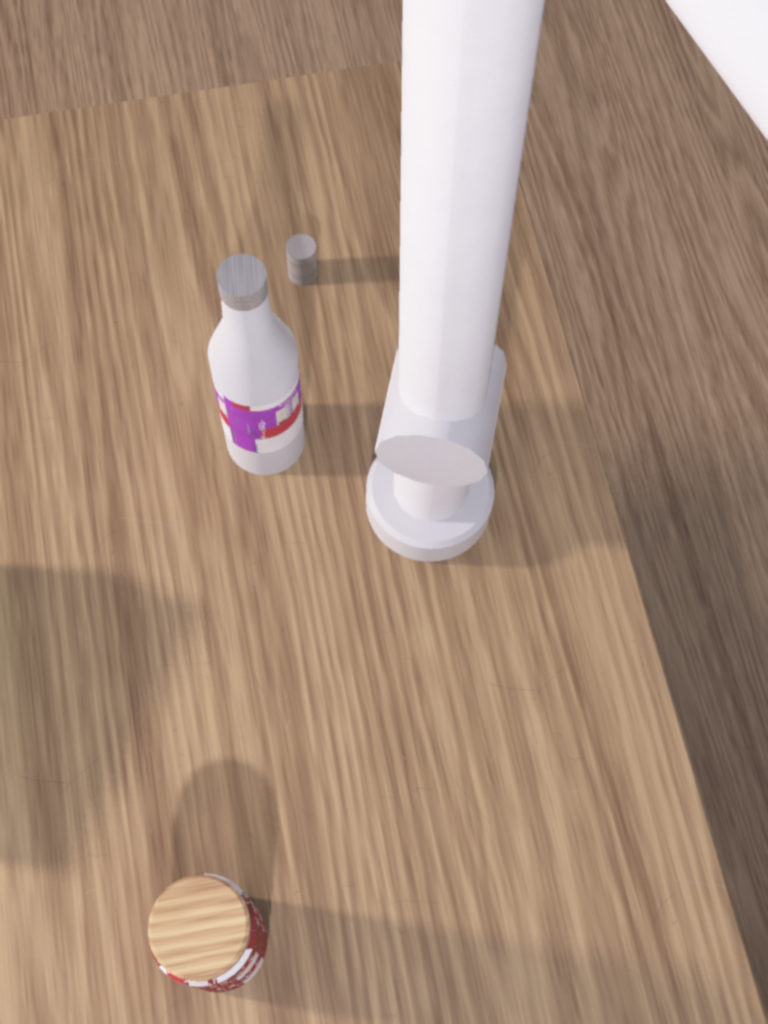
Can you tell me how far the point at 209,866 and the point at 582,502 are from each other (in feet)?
1.25

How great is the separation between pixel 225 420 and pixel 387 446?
0.17 metres

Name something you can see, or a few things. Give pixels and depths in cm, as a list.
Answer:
- bottle [255, 372]: 84.1 cm

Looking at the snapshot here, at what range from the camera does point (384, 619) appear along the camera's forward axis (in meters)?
0.94

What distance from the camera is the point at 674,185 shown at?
2.19 meters

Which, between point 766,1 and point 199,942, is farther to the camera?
point 199,942

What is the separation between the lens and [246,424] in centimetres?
90.1

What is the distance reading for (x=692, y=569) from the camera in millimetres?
1925

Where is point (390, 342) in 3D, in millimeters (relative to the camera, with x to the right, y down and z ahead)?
(5, -135, 1026)

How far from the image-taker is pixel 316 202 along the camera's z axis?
107.5 cm

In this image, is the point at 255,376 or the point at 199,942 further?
the point at 255,376

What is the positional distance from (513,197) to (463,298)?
0.07 meters

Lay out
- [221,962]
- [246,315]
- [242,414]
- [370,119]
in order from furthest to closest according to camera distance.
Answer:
[370,119] → [242,414] → [246,315] → [221,962]

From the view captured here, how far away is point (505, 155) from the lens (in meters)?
0.56

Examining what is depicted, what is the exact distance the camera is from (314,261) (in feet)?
3.35

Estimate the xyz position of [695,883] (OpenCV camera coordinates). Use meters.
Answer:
(0.211, 0.252, 0.872)

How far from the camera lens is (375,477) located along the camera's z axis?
0.94 metres

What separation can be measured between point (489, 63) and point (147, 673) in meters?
0.55
